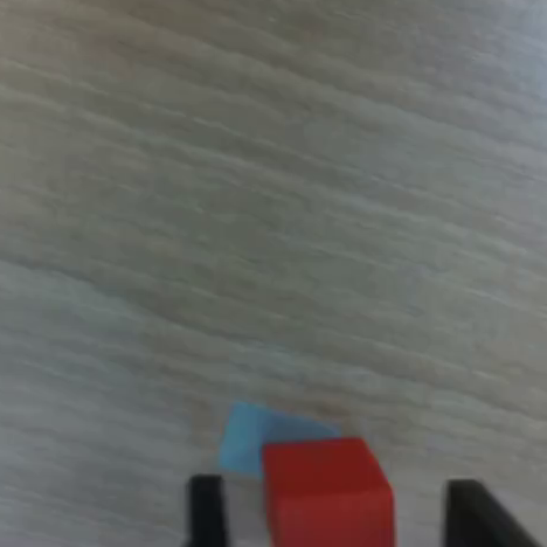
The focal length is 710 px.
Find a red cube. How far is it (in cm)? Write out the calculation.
Location: (327, 491)
Endpoints: (267, 496), (390, 491)
Size in pixels = √((390 − 267)² + (496 − 491)²) = 123 px
True size ≈ 2.6 cm
Distance = focal length × true size ÷ size in pixels = 710 × 2.6 ÷ 123 = 15.0 cm
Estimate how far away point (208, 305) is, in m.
0.167
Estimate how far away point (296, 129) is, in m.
0.158
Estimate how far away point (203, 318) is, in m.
0.168
